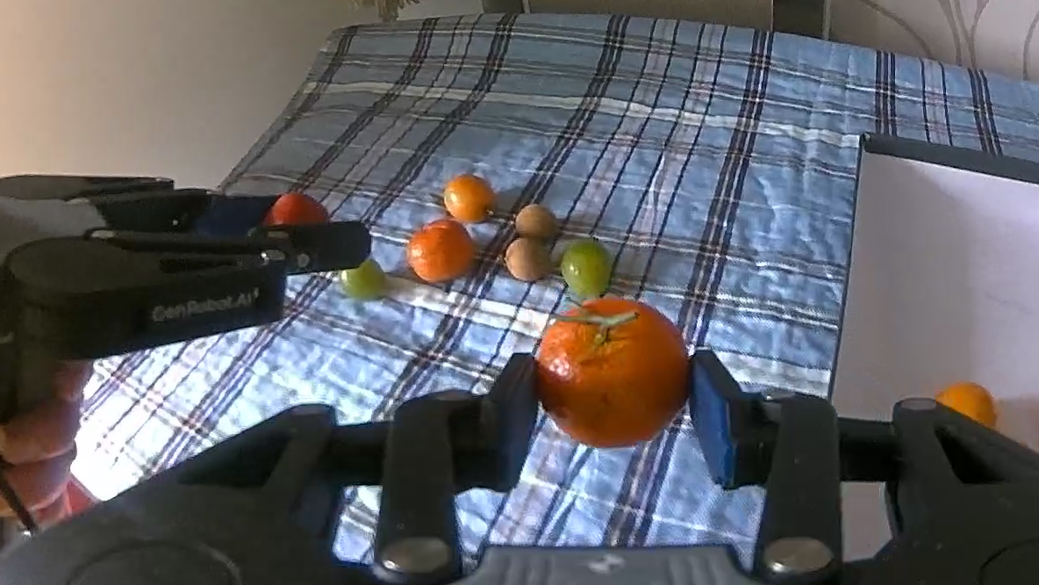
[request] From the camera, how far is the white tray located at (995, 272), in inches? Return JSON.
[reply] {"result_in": 13.2}
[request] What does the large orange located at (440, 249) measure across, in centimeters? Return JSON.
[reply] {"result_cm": 3.9}
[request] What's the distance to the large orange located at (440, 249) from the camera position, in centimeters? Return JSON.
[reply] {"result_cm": 36.7}
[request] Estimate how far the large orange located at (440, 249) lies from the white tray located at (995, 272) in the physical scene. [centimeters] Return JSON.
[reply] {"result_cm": 32.7}
